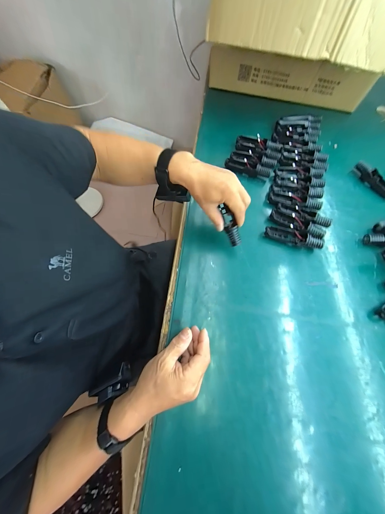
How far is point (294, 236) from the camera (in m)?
0.391
